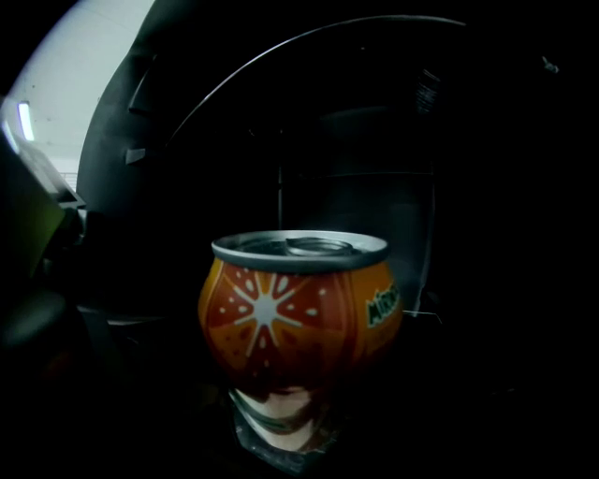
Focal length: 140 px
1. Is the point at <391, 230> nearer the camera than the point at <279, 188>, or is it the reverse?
the point at <391, 230>
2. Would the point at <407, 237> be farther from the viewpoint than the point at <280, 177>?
no
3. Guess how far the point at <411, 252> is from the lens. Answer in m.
0.189 m
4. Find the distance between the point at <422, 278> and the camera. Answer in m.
0.181 m
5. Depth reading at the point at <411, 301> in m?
0.190 m
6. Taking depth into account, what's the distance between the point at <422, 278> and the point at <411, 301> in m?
0.045 m
